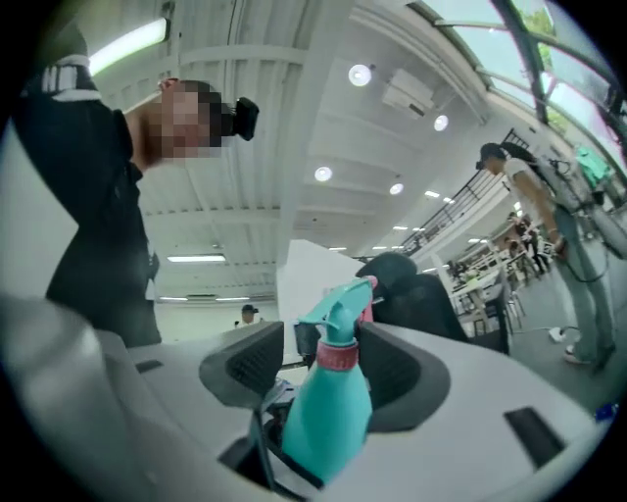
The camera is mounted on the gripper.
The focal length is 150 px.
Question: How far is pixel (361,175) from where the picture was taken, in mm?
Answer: 4418

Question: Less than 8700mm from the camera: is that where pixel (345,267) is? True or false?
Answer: true

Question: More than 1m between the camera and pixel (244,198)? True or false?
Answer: true

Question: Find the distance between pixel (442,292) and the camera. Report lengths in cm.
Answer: 39.5

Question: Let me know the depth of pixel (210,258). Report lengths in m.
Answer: 2.388

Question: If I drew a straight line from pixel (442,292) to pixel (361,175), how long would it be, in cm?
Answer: 484.6

